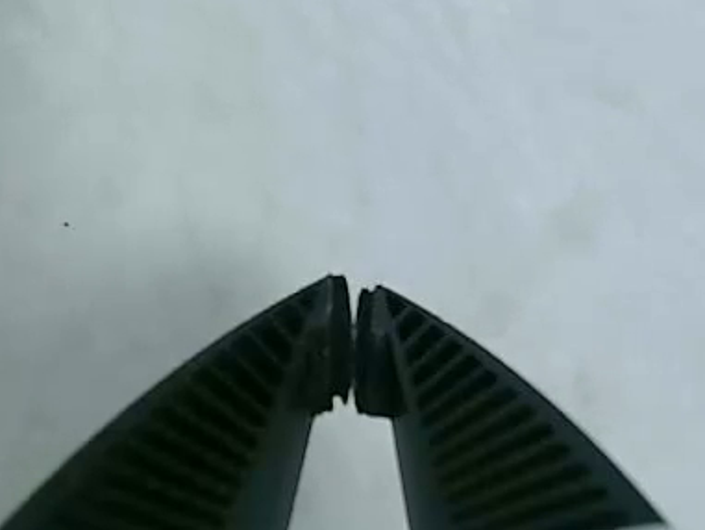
Prompt: What depth does the camera see pixel (541, 510) at? Reply in plain English.
Response: Somewhere near 8.8 cm.

Prompt: What's the distance from my viewpoint to the worktop near (626, 39)? Reply in plain English.
Response: It's roughly 16.4 cm from the lens.

Prompt: For pixel (580, 480) and pixel (45, 8), whose distance to the camera is larger? Reply in plain English.
Response: Pixel (45, 8), it's more distant.

Prompt: Compute the norm of the vector from pixel (98, 404) to pixel (580, 480). Reply in plain English.
Response: About 10.9 cm apart.

Prompt: Is pixel (98, 404) less than 8 cm out from the lens? Yes or no?
Response: no

Prompt: What's the depth of pixel (509, 25) in this frame? Reply in plain English.
Response: About 16.6 cm.

